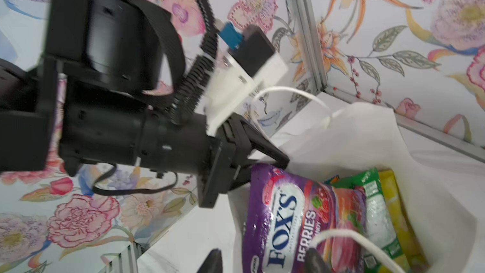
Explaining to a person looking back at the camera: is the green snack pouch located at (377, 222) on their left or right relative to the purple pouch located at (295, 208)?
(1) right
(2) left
2
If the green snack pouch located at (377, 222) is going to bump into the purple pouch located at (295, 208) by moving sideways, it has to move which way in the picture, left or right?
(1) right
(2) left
2
